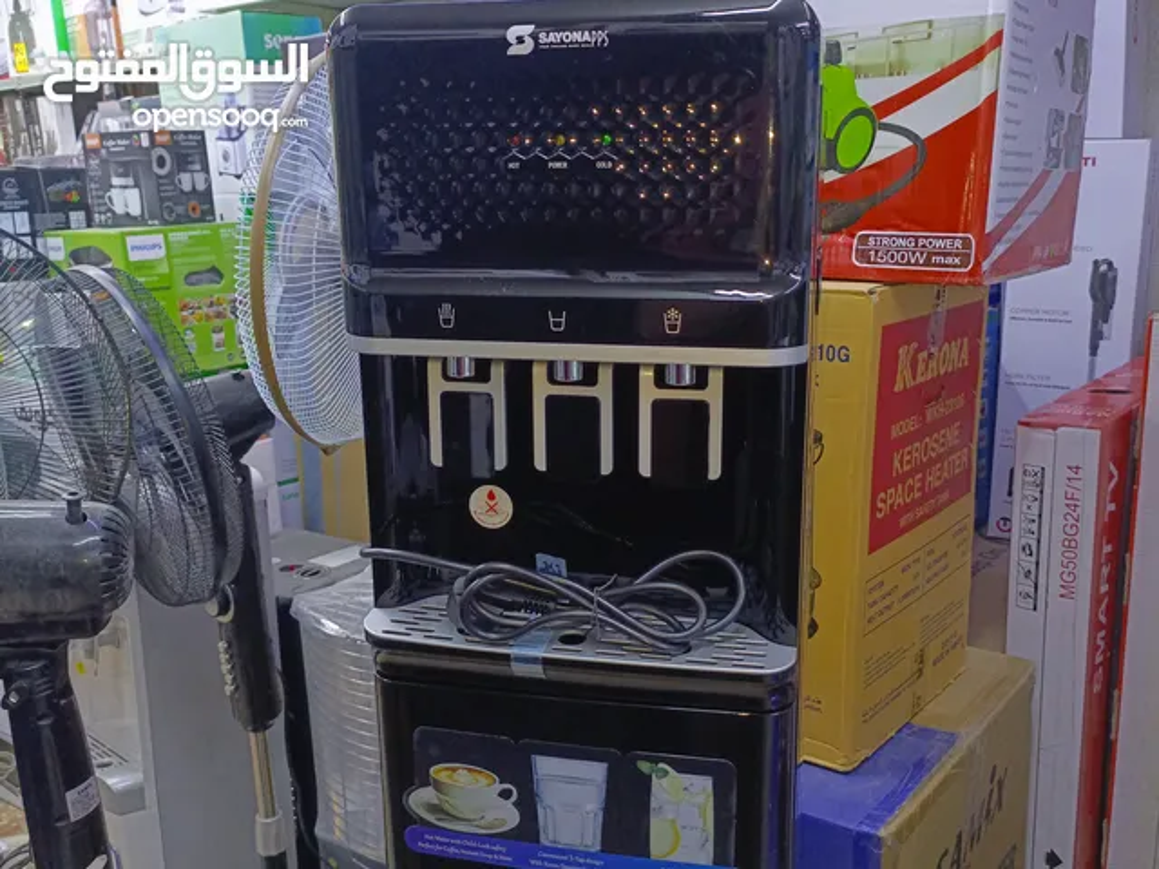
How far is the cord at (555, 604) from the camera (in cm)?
84.8
